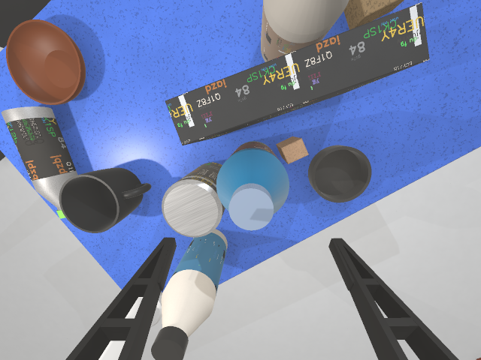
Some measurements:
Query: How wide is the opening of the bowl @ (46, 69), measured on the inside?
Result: about 0.100 m
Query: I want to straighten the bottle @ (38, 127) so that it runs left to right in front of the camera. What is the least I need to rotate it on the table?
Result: about 78 degrees
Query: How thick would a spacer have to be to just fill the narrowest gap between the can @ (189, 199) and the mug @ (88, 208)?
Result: about 0.053 m
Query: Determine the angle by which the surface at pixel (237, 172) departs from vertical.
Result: about 29 degrees
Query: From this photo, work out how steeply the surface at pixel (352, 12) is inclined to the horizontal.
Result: about 90 degrees
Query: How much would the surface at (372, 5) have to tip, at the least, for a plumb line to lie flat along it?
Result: about 90 degrees
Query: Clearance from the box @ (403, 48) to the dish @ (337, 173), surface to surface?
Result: about 0.066 m
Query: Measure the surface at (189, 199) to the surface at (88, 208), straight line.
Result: about 0.212 m
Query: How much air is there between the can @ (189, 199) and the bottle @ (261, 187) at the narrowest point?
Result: about 0.004 m
